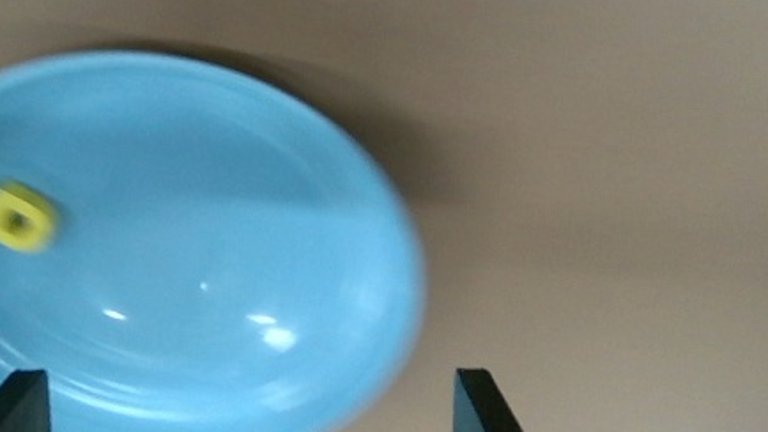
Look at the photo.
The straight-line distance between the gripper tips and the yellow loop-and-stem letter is 14.0 cm.
